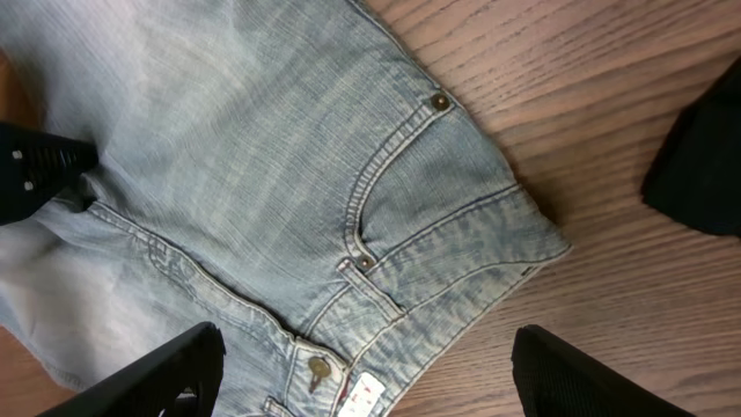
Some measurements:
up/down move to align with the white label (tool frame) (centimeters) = 15.0 down
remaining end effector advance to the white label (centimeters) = 11.1
